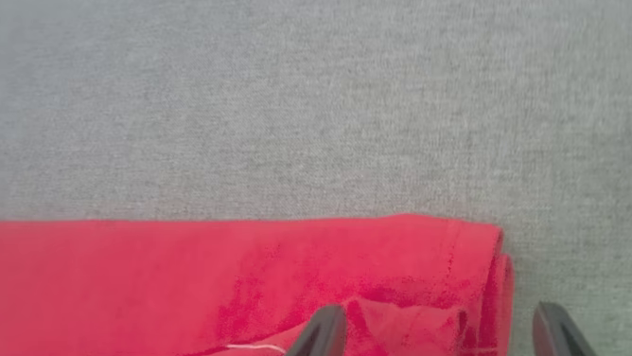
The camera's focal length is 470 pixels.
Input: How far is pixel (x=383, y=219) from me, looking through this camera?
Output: approx. 161 millimeters
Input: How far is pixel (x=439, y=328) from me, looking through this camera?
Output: approx. 132 millimeters
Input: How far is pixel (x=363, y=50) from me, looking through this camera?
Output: approx. 225 millimeters
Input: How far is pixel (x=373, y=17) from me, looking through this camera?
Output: approx. 234 millimeters
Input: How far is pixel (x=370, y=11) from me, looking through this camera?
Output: approx. 236 millimeters
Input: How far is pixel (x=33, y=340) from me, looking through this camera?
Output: approx. 214 millimeters
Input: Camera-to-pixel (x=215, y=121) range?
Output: approx. 243 millimeters
